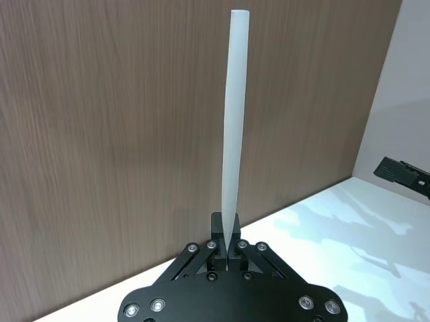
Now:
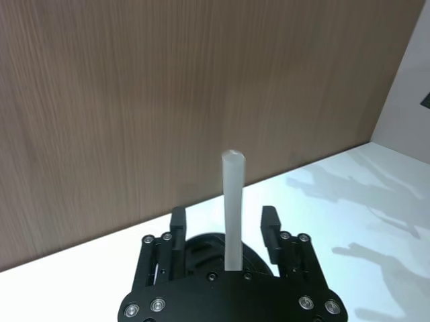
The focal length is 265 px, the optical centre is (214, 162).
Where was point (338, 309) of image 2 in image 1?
on the gripper
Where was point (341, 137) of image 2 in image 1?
[324, 175]
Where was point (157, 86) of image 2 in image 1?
[149, 152]
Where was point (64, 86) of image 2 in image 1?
[66, 160]
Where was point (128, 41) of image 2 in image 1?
[122, 118]
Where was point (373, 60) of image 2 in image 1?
[347, 106]
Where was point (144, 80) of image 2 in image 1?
[136, 147]
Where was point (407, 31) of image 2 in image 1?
[374, 80]
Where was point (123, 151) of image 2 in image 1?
[118, 211]
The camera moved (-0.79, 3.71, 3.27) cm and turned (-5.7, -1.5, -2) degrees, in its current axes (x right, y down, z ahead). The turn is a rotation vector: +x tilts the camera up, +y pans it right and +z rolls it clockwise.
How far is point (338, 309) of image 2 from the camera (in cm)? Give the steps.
In image 1: it moves with the camera, so can't triangulate
Depth ~ 12.0 cm
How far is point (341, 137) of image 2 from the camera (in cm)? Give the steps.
In image 1: (324, 175)
Lens distortion: small
Without the rotation = (324, 175) rotated by (5.7, 1.5, 2) degrees = (332, 153)
Shift in y = 153 - 137 = 16 px
Pixels from centre = 153 - 162 = -9 px
Depth = (focal length * move down - pixels from centre * move ahead) / shift = (265 * 3.71 - (-9) * 3.27) / 16 = (983.15 - (-29.43)) / 16 = 1012.58 / 16 = 63.3 cm
